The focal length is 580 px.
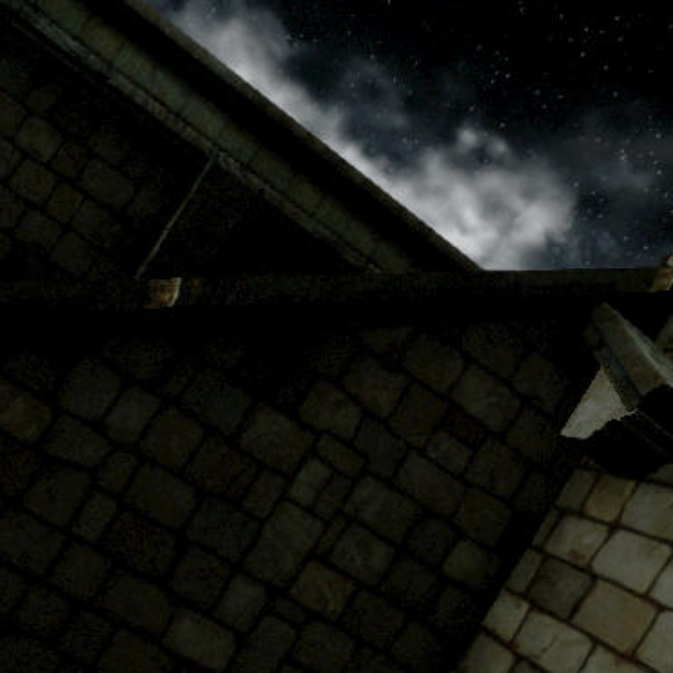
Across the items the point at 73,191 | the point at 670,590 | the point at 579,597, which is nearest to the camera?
the point at 670,590

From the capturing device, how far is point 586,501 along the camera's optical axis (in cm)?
437

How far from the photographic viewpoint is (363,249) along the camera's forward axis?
674cm

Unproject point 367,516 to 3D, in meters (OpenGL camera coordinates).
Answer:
(0.21, -1.29, -4.08)

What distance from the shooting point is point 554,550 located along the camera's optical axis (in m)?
4.29

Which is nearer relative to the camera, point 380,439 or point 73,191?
point 380,439

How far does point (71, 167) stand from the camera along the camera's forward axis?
5941 millimetres

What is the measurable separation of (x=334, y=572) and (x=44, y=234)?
175 inches

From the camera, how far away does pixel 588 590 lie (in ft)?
12.6

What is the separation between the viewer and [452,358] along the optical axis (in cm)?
438

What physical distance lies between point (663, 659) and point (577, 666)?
1.65 ft

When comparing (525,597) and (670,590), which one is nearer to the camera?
(670,590)

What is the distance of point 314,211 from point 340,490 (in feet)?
11.5

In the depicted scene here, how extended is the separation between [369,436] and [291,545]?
942mm

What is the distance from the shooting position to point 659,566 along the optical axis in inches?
142

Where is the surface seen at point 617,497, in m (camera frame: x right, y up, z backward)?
(1.88, -1.13, -4.19)

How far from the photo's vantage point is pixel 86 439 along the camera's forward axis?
347 cm

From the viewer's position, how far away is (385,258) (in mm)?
6818

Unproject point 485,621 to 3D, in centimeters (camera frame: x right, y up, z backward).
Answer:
(110, -215, -433)

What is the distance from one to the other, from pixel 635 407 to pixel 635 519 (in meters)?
0.76

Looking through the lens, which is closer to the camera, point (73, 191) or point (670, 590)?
point (670, 590)

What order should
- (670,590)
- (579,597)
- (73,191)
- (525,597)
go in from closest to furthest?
1. (670,590)
2. (579,597)
3. (525,597)
4. (73,191)

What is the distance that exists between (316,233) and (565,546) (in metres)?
3.93
